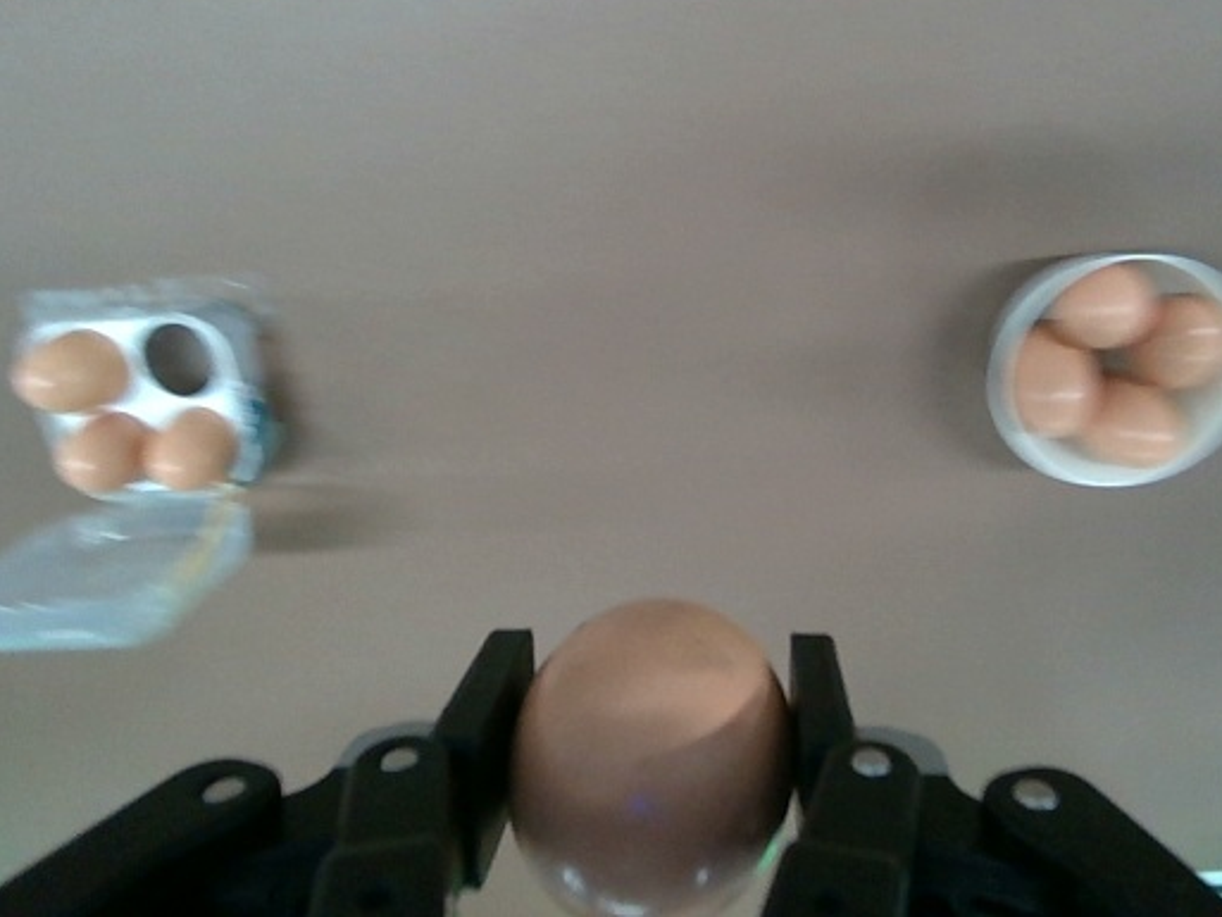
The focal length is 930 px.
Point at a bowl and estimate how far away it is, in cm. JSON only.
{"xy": [1213, 410], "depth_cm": 44.4}
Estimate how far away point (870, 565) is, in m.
0.528
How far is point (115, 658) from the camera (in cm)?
56.8
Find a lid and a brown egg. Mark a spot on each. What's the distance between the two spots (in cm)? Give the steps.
Lid: at (108, 577), depth ≈ 44.8 cm
Brown egg: at (77, 370), depth ≈ 44.4 cm
Offset across the image ≈ 10.3 cm
Depth offset = 44.8 - 44.4 = 0.4 cm
Straight-line distance = sqrt(offset across the image^2 + depth offset^2) = sqrt(10.3^2 + 0.4^2) = 10.3 cm
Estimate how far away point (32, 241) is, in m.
0.471
